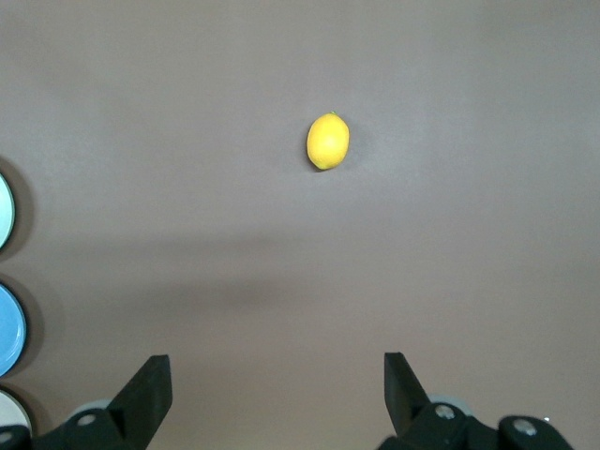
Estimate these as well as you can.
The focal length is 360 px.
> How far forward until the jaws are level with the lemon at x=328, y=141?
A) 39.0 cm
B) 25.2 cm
A)
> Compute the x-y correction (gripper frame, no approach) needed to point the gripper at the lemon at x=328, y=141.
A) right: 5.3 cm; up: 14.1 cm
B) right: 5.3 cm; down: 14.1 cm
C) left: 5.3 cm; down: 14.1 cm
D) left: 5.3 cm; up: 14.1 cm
A)
